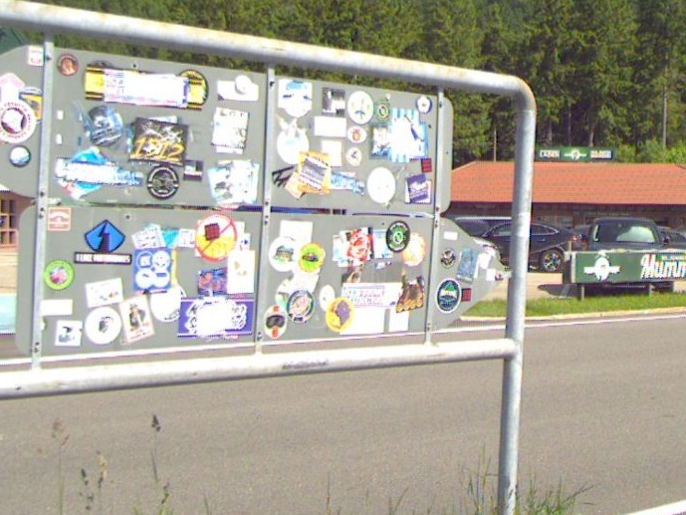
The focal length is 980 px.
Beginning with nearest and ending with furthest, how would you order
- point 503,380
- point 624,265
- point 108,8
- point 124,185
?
point 108,8
point 124,185
point 503,380
point 624,265

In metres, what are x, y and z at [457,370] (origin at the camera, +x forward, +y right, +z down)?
(9.11, 1.08, 1.00)

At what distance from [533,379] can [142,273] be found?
6632 mm

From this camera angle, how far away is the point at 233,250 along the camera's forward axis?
255 centimetres

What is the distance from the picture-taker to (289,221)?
8.65ft

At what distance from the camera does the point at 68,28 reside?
7.43ft

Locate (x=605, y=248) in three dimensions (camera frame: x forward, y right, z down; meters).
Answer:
(16.62, 4.54, -0.14)

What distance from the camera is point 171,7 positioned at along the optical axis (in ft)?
214

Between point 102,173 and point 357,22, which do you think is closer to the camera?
point 102,173

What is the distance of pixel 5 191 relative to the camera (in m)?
2.25

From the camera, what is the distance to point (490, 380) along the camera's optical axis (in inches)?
338

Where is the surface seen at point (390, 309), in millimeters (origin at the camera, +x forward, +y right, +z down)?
(2876, 144, 145)

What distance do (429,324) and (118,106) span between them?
1081mm

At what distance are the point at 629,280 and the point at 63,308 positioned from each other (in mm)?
17745

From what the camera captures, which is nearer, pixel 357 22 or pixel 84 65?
pixel 84 65

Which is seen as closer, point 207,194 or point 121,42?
point 121,42

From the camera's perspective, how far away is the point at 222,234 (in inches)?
101

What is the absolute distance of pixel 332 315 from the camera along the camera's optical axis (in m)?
2.76

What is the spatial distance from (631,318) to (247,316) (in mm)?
12100

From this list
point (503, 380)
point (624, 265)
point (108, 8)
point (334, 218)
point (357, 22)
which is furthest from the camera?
point (357, 22)

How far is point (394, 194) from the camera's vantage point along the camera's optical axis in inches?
112

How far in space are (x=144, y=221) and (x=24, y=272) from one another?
303 mm

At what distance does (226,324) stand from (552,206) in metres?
66.4
